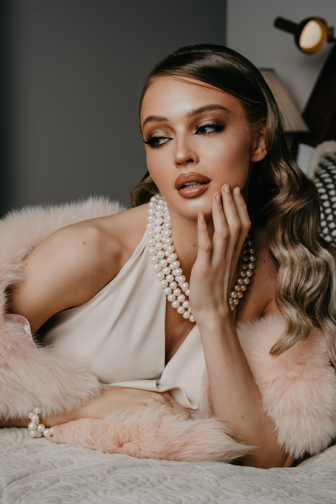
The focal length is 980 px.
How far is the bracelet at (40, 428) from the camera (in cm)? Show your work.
Endpoints: (38, 407), (38, 437)
Actual size ≈ 3.8 cm
Size in pixels = 437 − 407 = 30 px
Distance from the camera = focal length × actual size / size in pixels = 980 × 3.8 / 30 = 124.1 cm
